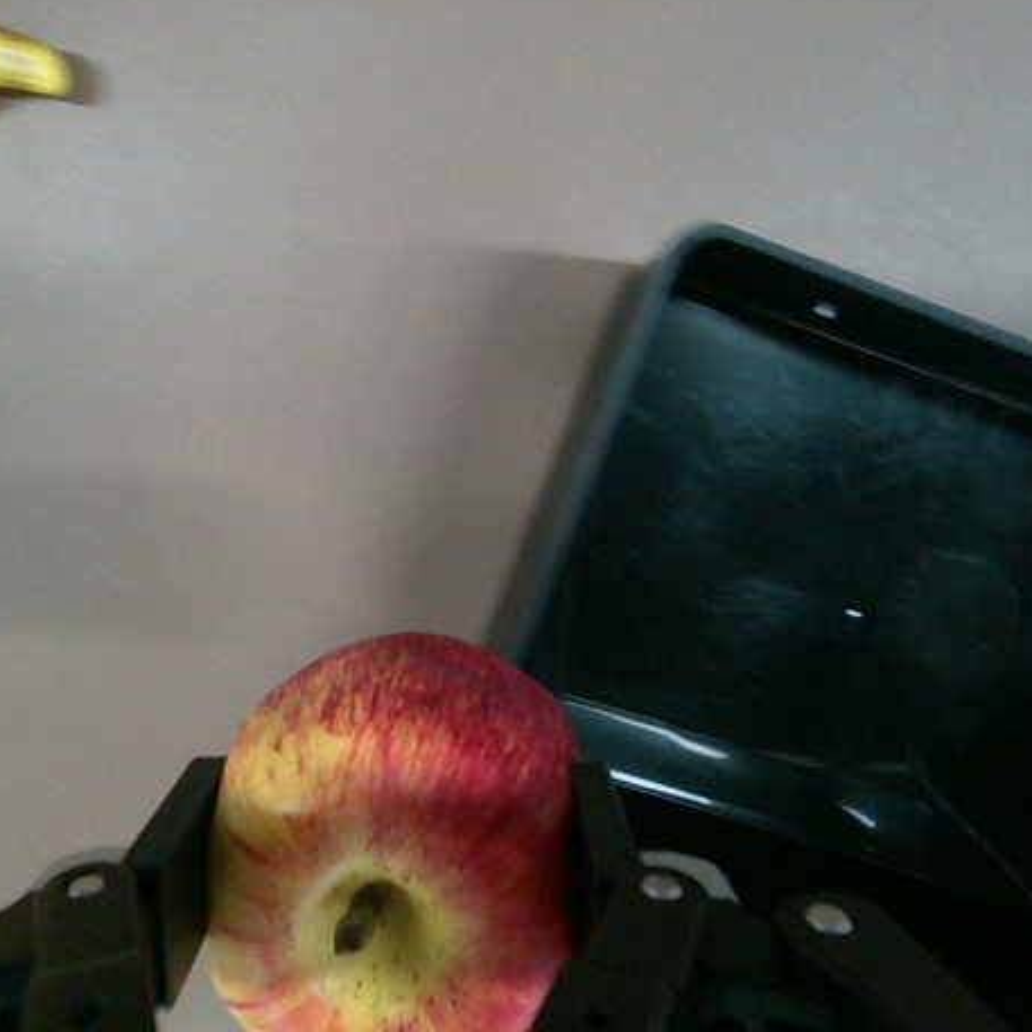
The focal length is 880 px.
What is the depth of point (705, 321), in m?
0.355
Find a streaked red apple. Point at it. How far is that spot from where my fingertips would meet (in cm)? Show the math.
Where the fingertips would meet: pixel (397, 830), depth ≈ 16.4 cm
Streaked red apple: pixel (391, 850), depth ≈ 12.9 cm
Forward = object depth - fingertip depth = 12.9 - 16.4 = -3.5 cm
Right of the fingertips ≈ 0.1 cm
Down from the fingertips ≈ -1.0 cm
Straight-line distance = √(forward² + right² + down²) = √((-3.5)² + 0.1² + (-1.0)²) = 3.6 cm
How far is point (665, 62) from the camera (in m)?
0.333
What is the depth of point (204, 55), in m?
0.333
